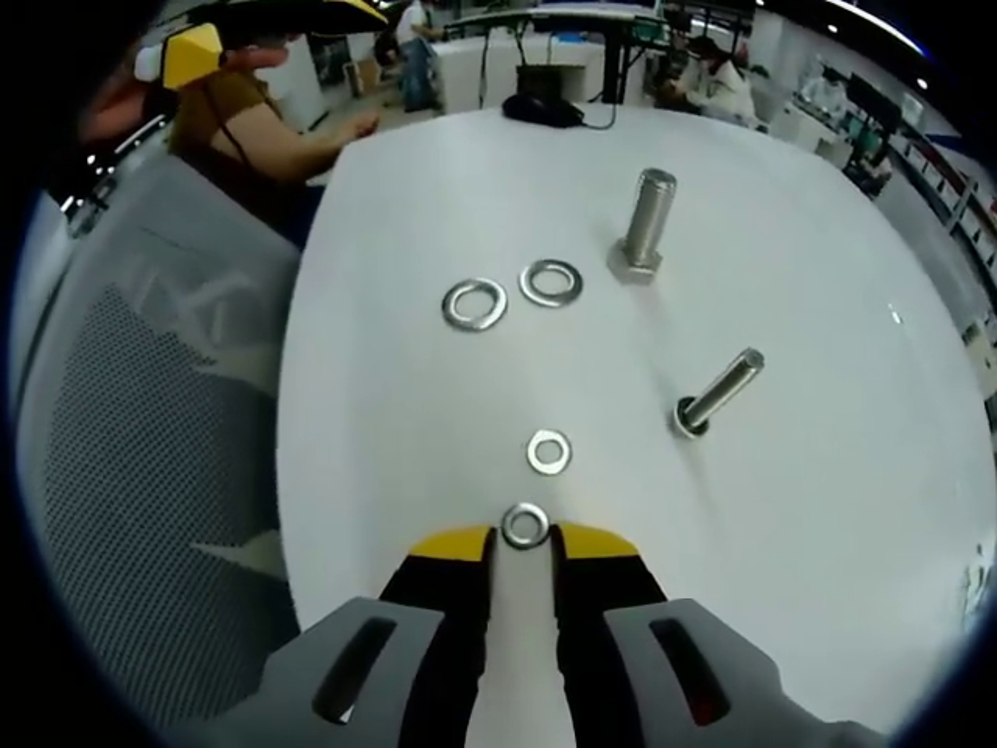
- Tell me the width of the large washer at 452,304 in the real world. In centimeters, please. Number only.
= 3.5
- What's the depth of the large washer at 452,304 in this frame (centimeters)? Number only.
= 17.7
